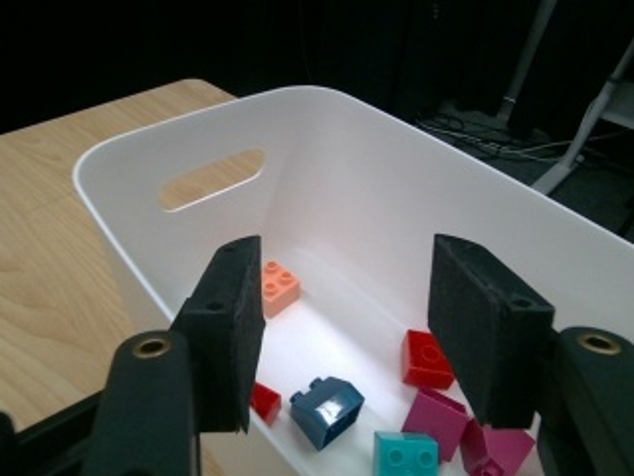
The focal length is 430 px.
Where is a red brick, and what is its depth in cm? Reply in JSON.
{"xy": [426, 357], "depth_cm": 28.2}
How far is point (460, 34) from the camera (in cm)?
170.8
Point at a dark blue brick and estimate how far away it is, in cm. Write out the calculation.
Position in the image: (327, 407)
Edges: (300, 429), (351, 385)
Size in pixels = √((351 − 300)² + (429 − 385)²) = 67 px
Physical size ≈ 4.0 cm
Distance from the camera = focal length × physical size ÷ size in pixels = 430 × 4.0 ÷ 67 = 25.7 cm
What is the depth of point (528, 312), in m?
0.070
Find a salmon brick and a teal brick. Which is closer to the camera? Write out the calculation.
Salmon brick: pixel (282, 288), depth ≈ 31.8 cm
Teal brick: pixel (407, 453), depth ≈ 22.9 cm
Compare the depths: 22.9 < 31.8
Closer: teal brick
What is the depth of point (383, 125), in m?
0.272
